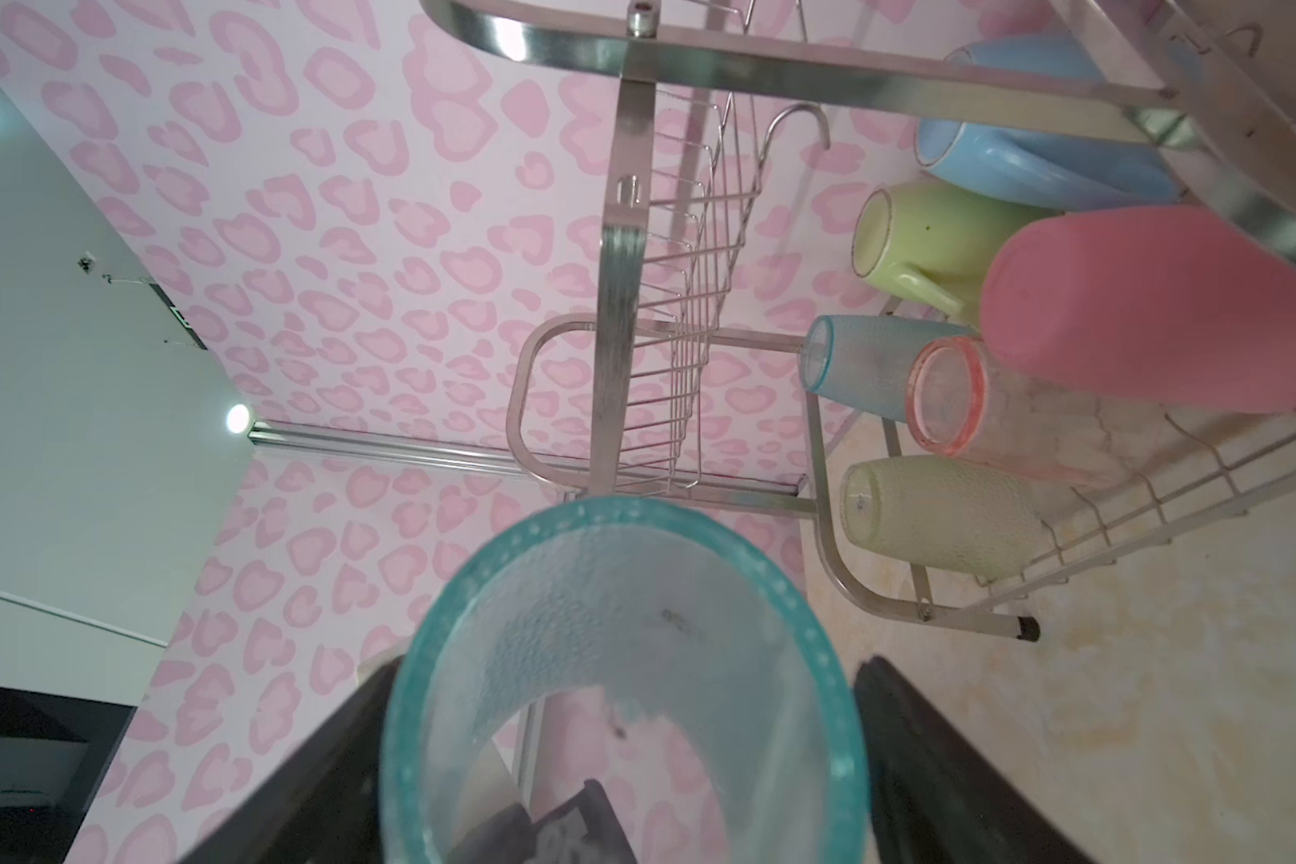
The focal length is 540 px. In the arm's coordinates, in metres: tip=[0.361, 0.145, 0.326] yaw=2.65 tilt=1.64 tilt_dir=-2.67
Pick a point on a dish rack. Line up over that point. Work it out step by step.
Dish rack: at (1246, 159)
Going straight down, the gripper lands: right of the image
Error right in the image ≈ 0.141 m, after correcting for the viewing angle (in raw pixels, the point is left of the landing spot)
Error up in the image ≈ 0.042 m
Image right, in the arm's axes = (cos(yaw), sin(yaw)) = (cos(2.65), sin(2.65)) = (-0.882, 0.472)
Image up, in the arm's axes = (-sin(yaw), cos(yaw)) = (-0.472, -0.882)
Move = error right × image right + error up × image up = 0.141 × (-0.882, 0.472) + 0.042 × (-0.472, -0.882) = (-0.144, 0.030) m
Goal = tip + move = (0.361, 0.145) + (-0.144, 0.030) = (0.217, 0.175) m
Length of the move = √((-0.144)² + 0.030²) = 0.147 m
Lined up to begin with (within 0.02 m)? 0.147 ≥ 0.02, so no
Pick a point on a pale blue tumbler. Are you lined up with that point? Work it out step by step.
Pale blue tumbler: at (862, 349)
Going straight down, the gripper lands: right of the image
Error right in the image ≈ 0.141 m, after correcting for the viewing angle (in raw pixels, the point is left of the landing spot)
Error up in the image ≈ 0.283 m
Image right, in the arm's axes = (cos(yaw), sin(yaw)) = (cos(2.65), sin(2.65)) = (-0.882, 0.472)
Image up, in the arm's axes = (-sin(yaw), cos(yaw)) = (-0.472, -0.882)
Move = error right × image right + error up × image up = 0.141 × (-0.882, 0.472) + 0.283 × (-0.472, -0.882) = (-0.258, -0.183) m
Goal = tip + move = (0.361, 0.145) + (-0.258, -0.183) = (0.103, -0.038) m
Length of the move = √((-0.258)² + (-0.183)²) = 0.316 m
Lined up (within 0.02 m)? 0.316 ≥ 0.02, so no
